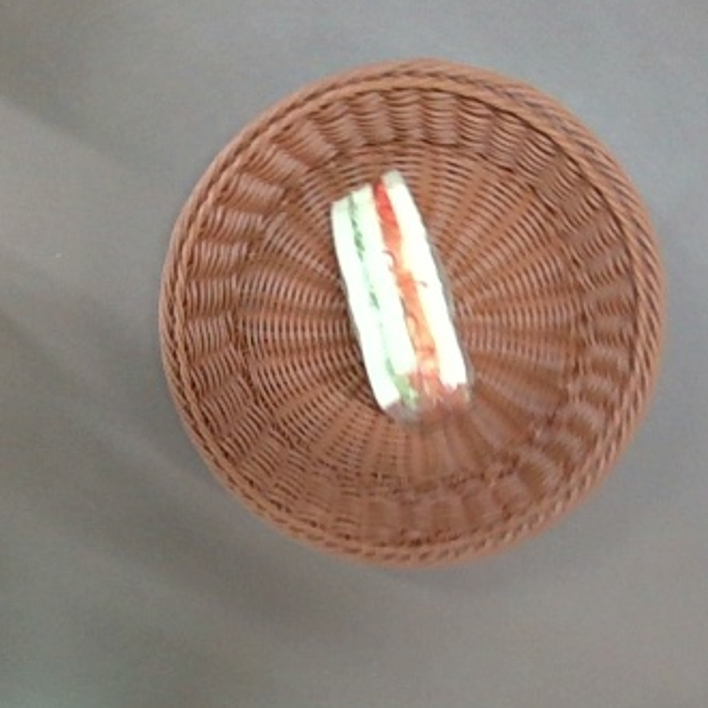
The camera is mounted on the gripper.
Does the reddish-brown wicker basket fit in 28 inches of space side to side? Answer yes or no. Yes
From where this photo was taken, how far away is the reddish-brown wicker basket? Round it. 20 inches
